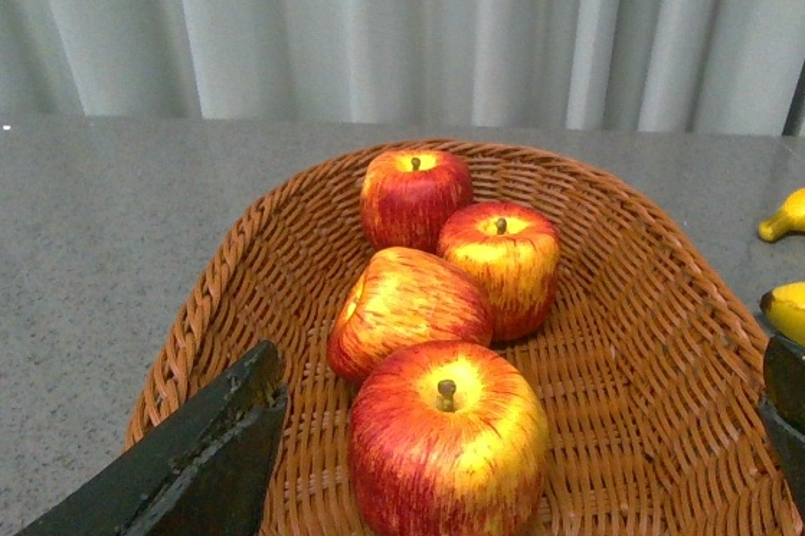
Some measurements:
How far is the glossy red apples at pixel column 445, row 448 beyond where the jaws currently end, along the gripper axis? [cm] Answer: 4.0 cm
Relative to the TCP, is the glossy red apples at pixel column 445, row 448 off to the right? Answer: no
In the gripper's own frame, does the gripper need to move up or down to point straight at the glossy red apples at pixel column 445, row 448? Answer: down
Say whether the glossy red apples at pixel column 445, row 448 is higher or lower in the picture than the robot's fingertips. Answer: lower
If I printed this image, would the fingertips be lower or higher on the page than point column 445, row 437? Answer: higher
